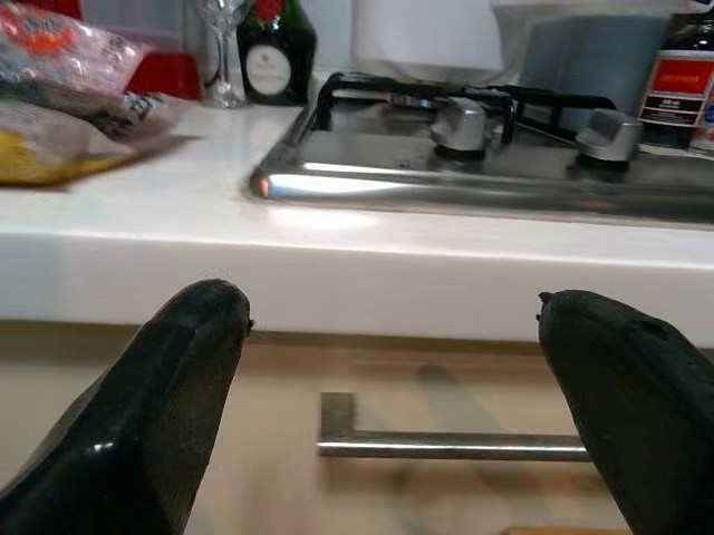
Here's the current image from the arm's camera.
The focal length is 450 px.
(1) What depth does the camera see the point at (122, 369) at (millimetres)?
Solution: 65 millimetres
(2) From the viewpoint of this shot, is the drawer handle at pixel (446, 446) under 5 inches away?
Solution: No
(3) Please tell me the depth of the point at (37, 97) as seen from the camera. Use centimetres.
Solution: 21.8 centimetres
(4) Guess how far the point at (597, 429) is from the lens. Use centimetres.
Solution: 8.3 centimetres
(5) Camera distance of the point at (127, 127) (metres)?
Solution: 0.236 metres
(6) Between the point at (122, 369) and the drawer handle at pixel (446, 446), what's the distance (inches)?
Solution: 6.4 inches
